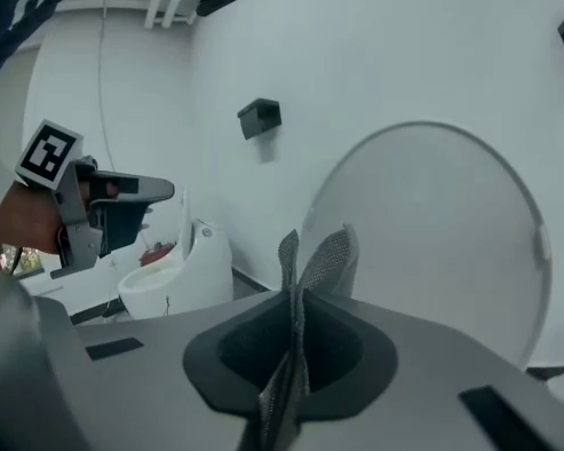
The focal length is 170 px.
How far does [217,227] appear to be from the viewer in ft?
3.164

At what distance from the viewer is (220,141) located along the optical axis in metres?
1.115

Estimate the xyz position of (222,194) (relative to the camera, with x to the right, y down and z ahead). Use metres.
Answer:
(-0.462, -0.236, 1.295)

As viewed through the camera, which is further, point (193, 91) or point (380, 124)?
point (193, 91)

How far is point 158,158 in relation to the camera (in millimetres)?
1372

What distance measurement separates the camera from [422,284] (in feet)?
0.574

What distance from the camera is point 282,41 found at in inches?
20.48

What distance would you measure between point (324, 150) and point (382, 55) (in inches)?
14.53

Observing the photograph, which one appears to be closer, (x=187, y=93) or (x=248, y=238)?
(x=248, y=238)

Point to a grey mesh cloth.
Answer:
[310, 277]

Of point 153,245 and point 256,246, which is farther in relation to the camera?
point 153,245

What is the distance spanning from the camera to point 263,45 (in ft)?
1.948

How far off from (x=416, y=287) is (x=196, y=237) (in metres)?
0.912

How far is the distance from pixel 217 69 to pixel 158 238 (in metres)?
1.467

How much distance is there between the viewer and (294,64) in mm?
527

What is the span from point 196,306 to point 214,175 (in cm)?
95.3

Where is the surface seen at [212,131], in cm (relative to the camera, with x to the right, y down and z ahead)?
(-54.9, -70.8, 116.9)

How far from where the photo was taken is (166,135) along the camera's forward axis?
138.9 cm
